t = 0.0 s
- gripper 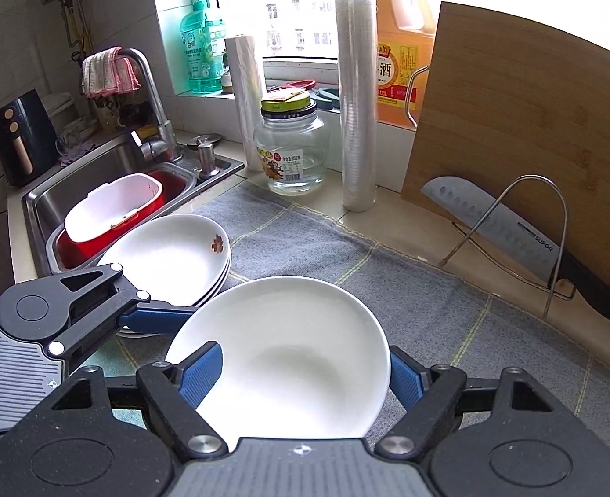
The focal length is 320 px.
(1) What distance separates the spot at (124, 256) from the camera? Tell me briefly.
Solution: The depth is 38.2 centimeters.
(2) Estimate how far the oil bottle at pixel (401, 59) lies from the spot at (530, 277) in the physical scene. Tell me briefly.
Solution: I'd say 32.3 centimeters.
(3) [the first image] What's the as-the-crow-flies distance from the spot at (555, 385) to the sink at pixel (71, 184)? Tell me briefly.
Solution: Just about 118.2 centimeters.
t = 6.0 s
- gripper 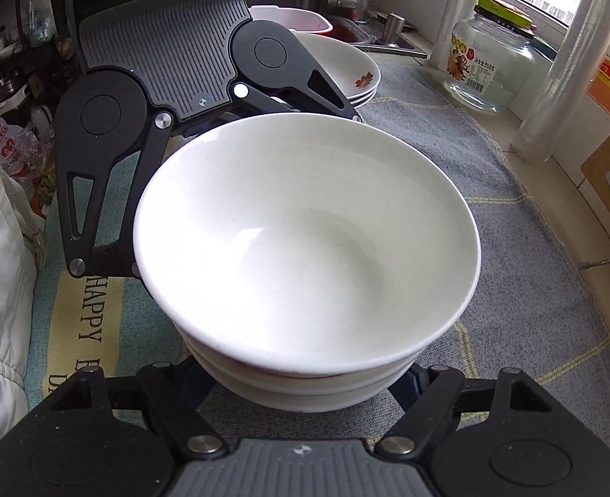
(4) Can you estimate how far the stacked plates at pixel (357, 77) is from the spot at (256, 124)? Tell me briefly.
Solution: Around 22.4 centimeters, point to point.
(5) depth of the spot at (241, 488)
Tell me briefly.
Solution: 4.2 centimeters from the camera.
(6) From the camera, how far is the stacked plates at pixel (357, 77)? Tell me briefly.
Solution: About 29.3 centimeters from the camera.
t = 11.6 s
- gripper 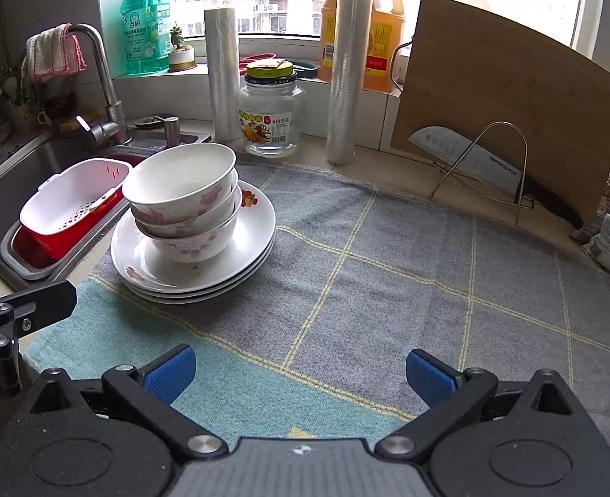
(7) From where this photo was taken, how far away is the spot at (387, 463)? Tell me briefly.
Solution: I'd estimate 4.7 centimeters.
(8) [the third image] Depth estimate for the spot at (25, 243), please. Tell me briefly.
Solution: 42.2 centimeters.
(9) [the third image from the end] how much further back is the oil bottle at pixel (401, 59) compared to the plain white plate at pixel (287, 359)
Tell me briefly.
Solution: 21.4 centimeters.
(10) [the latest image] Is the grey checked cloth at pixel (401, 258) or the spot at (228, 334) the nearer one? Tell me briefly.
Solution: Closer: the spot at (228, 334)
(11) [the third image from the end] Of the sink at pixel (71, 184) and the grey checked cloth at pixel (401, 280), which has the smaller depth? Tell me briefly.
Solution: The nearer one is the grey checked cloth.
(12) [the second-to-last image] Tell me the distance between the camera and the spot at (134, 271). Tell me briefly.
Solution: It's about 12.4 centimeters away.
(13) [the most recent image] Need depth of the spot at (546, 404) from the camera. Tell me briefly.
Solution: The camera is 6.4 centimeters from the spot at (546, 404).
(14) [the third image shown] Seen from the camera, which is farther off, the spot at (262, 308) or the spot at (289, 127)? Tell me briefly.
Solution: The spot at (289, 127) is more distant.
